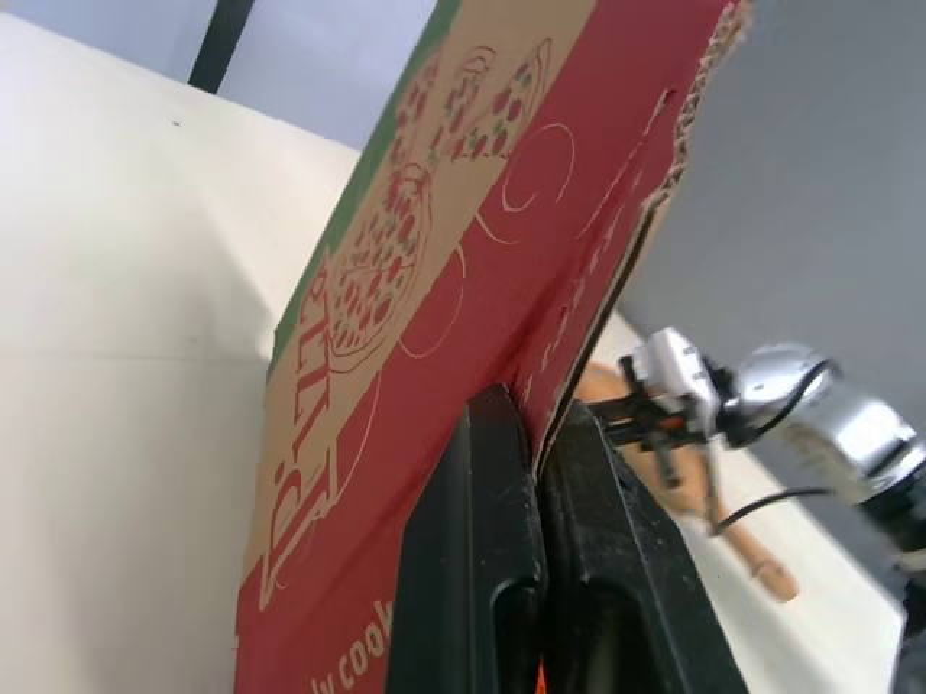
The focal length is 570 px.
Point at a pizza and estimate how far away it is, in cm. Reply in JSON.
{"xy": [378, 259], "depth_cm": 20.0}
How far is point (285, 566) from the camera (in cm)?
17.6
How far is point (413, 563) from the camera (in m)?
0.061
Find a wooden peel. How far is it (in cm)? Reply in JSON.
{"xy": [776, 574], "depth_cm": 48.5}
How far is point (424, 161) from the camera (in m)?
0.189
